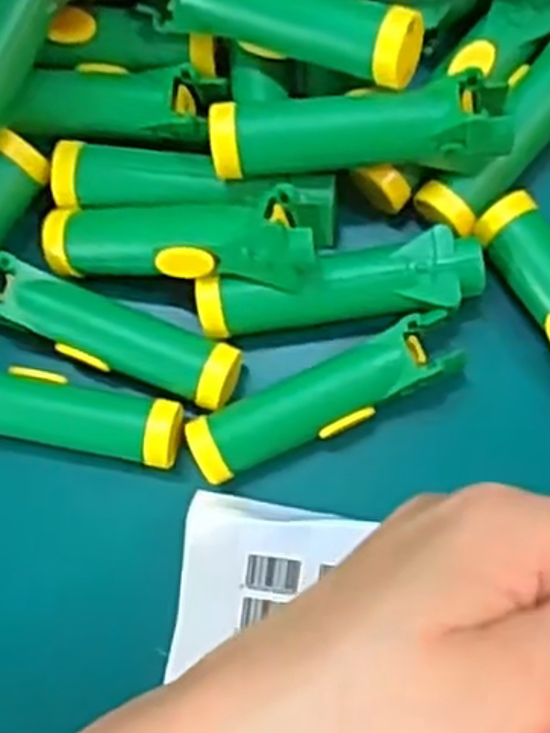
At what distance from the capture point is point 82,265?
0.989 ft

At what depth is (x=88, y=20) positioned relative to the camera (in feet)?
1.018

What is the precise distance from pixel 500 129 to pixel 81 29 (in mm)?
125

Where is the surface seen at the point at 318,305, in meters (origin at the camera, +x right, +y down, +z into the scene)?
(0.013, -0.016, 0.289)

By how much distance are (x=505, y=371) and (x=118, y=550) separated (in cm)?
13.1

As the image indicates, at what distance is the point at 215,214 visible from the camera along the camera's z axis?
0.982ft

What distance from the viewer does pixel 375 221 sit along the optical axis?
1.034ft

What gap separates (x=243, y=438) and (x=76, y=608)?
0.267ft

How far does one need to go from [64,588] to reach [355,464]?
0.328ft

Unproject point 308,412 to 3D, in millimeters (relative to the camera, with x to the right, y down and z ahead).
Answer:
(10, 14, 287)

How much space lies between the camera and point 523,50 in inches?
11.77

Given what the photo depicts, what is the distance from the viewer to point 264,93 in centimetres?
30.4

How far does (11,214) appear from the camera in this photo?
30.9cm

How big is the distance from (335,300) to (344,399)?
0.091 ft

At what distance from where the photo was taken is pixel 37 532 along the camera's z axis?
0.317m

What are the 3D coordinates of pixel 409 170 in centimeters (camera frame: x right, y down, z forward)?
(3.9, -5.5, 29.8)

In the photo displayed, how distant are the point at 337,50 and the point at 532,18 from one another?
57 mm

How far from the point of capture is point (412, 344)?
0.284 meters
